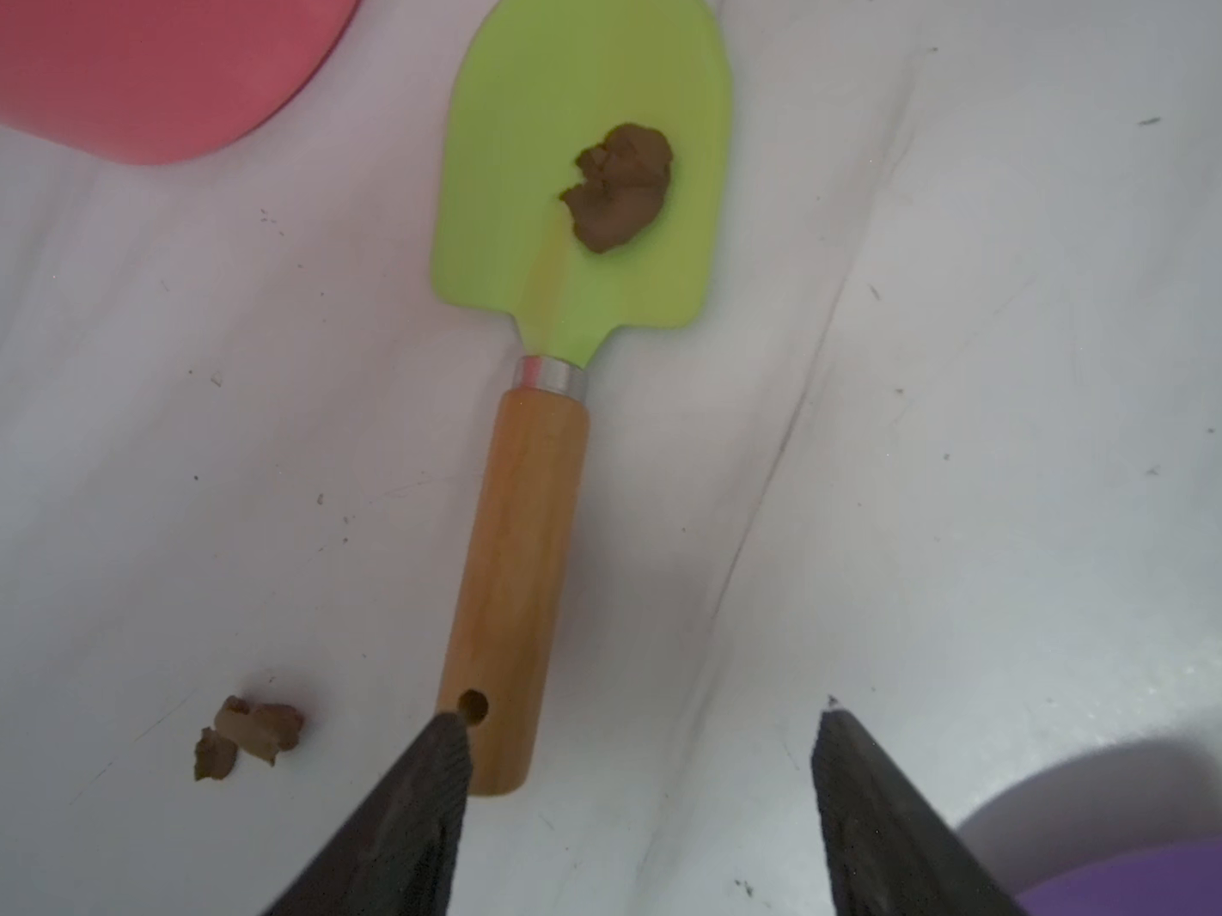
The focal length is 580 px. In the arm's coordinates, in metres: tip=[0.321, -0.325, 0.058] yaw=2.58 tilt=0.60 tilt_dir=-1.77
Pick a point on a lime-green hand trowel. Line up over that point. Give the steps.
Lime-green hand trowel: pixel (596, 48)
Going straight down, the gripper lands at: (689, 661)
Gap right in the picture ≈ -0.019 m
Gap up in the picture ≈ 0.141 m
Picture right, in the arm's axes = (cos(yaw), sin(yaw)) = (cos(2.58), sin(2.58)) = (-0.846, 0.533)
Picture up, in the arm's axes = (-sin(yaw), cos(yaw)) = (-0.533, -0.846)
Move = gap right * picture right + gap up * picture up = -0.019 * (-0.846, 0.533) + 0.141 * (-0.533, -0.846) = (-0.059, -0.129) m
New position = tip + move = (0.321, -0.325) + (-0.059, -0.129) = (0.262, -0.454) m
Length of the move = sqrt((-0.059)^2 + (-0.129)^2) = 0.142 m
Lined up already (within 0.02 m)? 0.142 >= 0.02, so no
